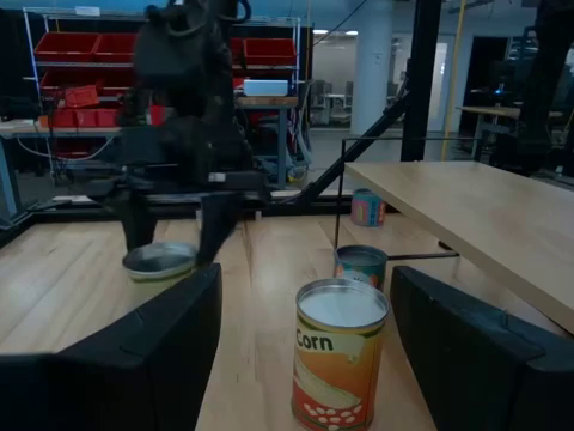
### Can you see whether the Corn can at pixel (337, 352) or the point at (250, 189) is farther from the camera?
The point at (250, 189) is farther.

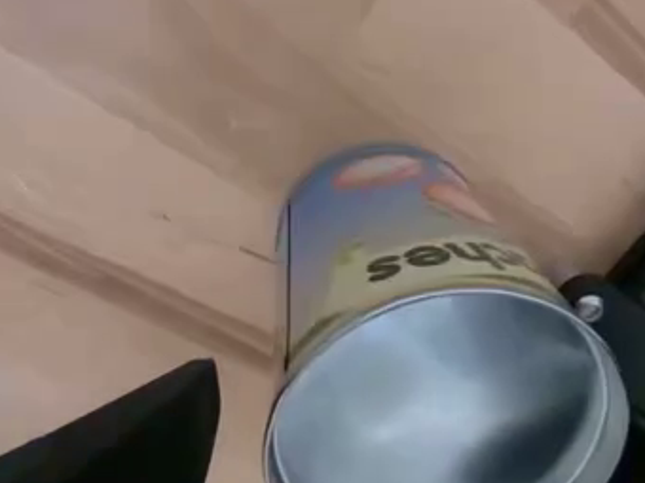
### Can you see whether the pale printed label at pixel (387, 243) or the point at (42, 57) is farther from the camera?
The point at (42, 57) is farther.

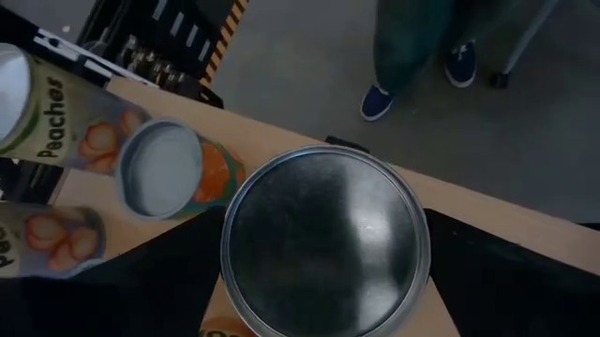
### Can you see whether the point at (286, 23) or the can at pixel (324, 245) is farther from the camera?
The point at (286, 23) is farther.

